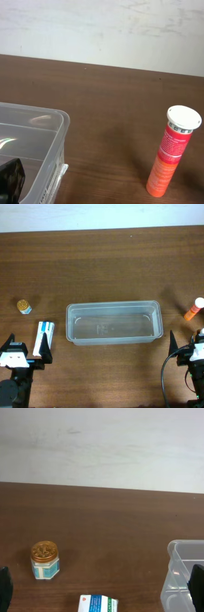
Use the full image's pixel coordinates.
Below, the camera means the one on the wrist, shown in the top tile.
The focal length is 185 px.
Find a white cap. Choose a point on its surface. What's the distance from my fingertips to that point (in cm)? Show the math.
Where the fingertips would meet: at (111, 168), depth ~ 9.5 cm
White cap: at (184, 117), depth ~ 18.6 cm
Ahead = object depth - fingertip depth = 18.6 - 9.5 = 9.1 cm
Right of the fingertips ~ 7.3 cm
Down from the fingertips ~ -1.9 cm
Straight-line distance = sqrt(ahead**2 + right**2 + down**2) = sqrt(9.1**2 + 7.3**2 + (-1.9)**2) = 11.8 cm
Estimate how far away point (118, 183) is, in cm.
26.8
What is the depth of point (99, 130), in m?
0.358
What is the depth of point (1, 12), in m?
0.558
